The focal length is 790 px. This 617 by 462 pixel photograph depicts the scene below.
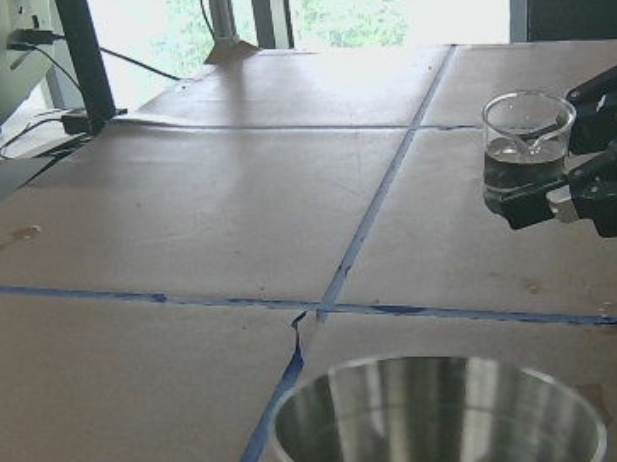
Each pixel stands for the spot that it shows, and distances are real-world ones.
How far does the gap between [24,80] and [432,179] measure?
1.960ft

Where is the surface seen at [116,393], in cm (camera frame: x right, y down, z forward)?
(-12.5, 10.6, 52.2)

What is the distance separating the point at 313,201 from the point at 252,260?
125mm

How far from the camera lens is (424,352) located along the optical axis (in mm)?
522

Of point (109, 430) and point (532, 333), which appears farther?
point (532, 333)

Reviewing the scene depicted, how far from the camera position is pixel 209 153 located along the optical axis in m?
0.921

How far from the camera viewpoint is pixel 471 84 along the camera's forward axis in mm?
1064

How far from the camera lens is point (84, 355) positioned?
1.861ft

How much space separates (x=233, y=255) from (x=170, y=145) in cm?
32.4

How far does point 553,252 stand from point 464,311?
0.373 feet

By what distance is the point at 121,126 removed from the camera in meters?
1.049

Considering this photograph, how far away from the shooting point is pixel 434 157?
2.745ft

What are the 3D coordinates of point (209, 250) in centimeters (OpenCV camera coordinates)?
(-8.5, 1.7, 69.6)

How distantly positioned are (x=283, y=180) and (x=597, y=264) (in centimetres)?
34.4

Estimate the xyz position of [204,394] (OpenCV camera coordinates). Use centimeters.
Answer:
(-6.6, 10.5, 50.9)

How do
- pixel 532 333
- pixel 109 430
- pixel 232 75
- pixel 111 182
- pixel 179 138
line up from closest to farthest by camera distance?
pixel 109 430
pixel 532 333
pixel 111 182
pixel 179 138
pixel 232 75

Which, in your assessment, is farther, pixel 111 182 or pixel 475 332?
pixel 111 182

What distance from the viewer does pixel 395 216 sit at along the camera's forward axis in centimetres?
71.8

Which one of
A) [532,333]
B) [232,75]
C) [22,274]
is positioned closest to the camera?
[532,333]

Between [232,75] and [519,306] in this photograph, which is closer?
[519,306]

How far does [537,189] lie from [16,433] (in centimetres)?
34.5

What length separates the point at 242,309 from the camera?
1.968 ft

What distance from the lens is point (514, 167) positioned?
399mm
